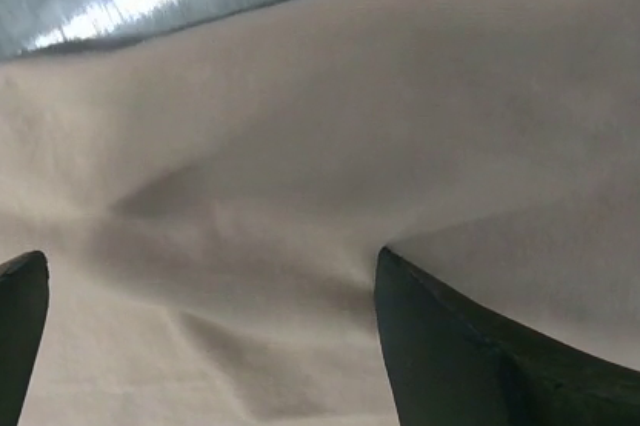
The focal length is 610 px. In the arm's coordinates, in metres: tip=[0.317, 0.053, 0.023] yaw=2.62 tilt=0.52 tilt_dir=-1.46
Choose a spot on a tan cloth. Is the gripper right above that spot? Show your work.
Tan cloth: at (497, 116)
Spot straight below the gripper: (228, 240)
Error right in the image ≈ 0.059 m
Error up in the image ≈ 0.041 m
Image right, in the arm's axes = (cos(yaw), sin(yaw)) = (cos(2.62), sin(2.62)) = (-0.867, 0.498)
Image up, in the arm's axes = (-sin(yaw), cos(yaw)) = (-0.498, -0.867)
Move = error right × image right + error up × image up = 0.059 × (-0.867, 0.498) + 0.041 × (-0.498, -0.867) = (-0.072, -0.006) m
New position = tip + move = (0.317, 0.053) + (-0.072, -0.006) = (0.245, 0.047) m
Length of the move = √((-0.072)² + (-0.006)²) = 0.072 m
Lined up (within 0.02 m)? 0.072 ≥ 0.02, so no
